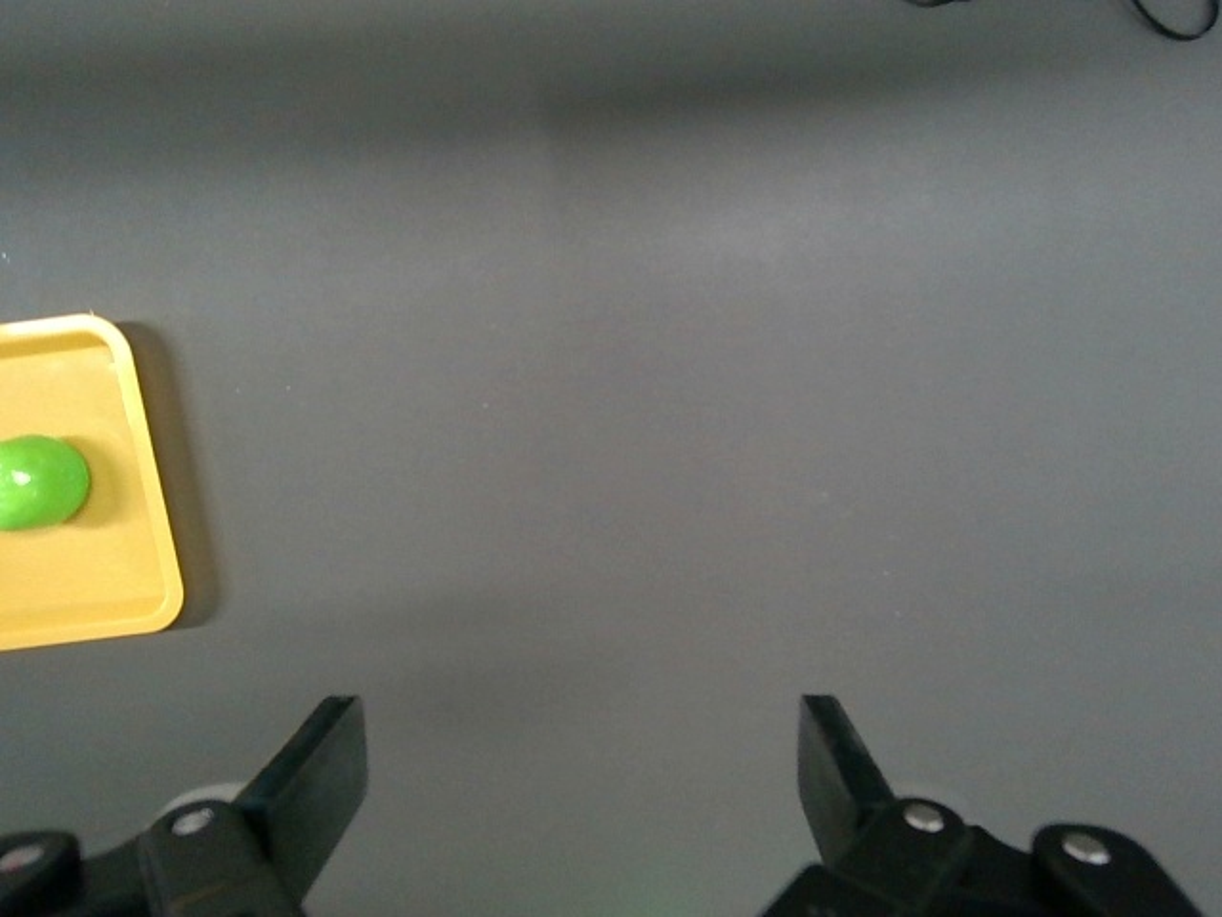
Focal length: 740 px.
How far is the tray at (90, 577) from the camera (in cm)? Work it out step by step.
Actual size ≈ 27.3 cm
Edge pixels: (91, 316), (91, 639)
Size in pixels = 639 − 316 = 323 px
Distance = focal length × actual size / size in pixels = 740 × 27.3 / 323 = 62.5 cm
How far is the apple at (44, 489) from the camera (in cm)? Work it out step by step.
Actual size ≈ 7.2 cm
Edge pixels: (44, 436), (44, 526)
Size in pixels = 526 − 436 = 90 px
Distance = focal length × actual size / size in pixels = 740 × 7.2 / 90 = 59.2 cm
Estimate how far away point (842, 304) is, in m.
0.594
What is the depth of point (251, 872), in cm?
9.1
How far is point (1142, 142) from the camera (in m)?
0.572
